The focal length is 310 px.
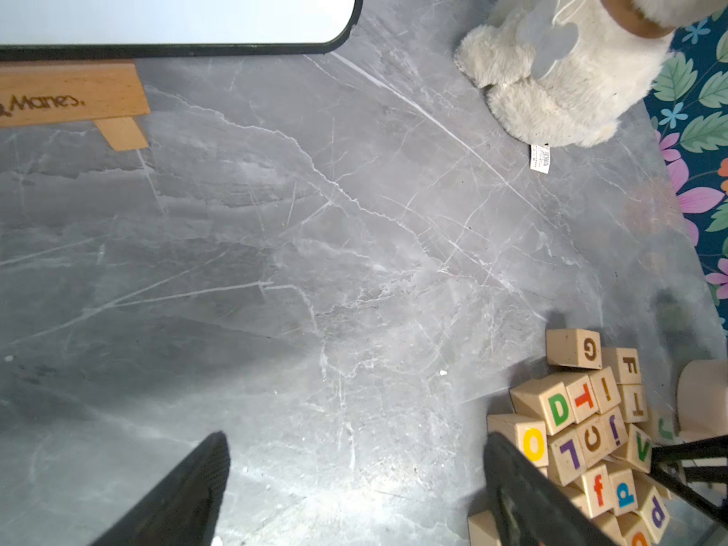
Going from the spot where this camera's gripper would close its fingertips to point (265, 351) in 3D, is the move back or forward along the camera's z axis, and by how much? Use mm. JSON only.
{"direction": "forward", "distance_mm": 97}

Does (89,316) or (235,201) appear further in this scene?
(235,201)

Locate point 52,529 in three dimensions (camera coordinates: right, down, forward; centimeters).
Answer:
(-14.7, 11.4, 14.1)

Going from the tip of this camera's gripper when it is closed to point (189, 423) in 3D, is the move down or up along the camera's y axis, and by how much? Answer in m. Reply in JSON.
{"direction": "down", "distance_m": 0.028}

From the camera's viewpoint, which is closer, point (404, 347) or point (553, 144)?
point (404, 347)

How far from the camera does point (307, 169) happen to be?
22.7cm

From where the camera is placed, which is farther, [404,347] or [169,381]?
[404,347]

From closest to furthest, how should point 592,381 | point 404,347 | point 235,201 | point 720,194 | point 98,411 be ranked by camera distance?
point 98,411 → point 235,201 → point 404,347 → point 592,381 → point 720,194

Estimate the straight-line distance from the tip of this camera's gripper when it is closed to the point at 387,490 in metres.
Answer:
0.14

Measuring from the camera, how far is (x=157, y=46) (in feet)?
0.49

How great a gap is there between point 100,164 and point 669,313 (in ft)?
1.88

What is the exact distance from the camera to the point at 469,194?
28.6 centimetres

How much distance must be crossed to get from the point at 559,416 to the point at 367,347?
0.16 meters

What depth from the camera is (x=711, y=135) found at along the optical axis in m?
0.45

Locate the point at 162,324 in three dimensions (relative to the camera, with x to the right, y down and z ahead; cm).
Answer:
(-11.6, 2.8, 17.4)

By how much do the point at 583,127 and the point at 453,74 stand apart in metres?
0.13

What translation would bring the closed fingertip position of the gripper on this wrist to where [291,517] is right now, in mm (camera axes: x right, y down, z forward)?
(-42, 85, 85)

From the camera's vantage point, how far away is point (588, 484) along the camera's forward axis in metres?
0.23

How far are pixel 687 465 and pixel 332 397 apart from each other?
325 millimetres

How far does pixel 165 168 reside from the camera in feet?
0.62

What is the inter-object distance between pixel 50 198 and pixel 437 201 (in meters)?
0.26

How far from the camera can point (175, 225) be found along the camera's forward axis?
0.19 metres

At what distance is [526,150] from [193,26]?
0.32 metres

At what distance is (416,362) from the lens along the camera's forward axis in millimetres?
231

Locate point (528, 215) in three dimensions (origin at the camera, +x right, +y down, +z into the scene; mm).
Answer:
(166, -54, 311)

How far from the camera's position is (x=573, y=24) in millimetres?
219

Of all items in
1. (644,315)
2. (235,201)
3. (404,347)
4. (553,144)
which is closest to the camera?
(235,201)
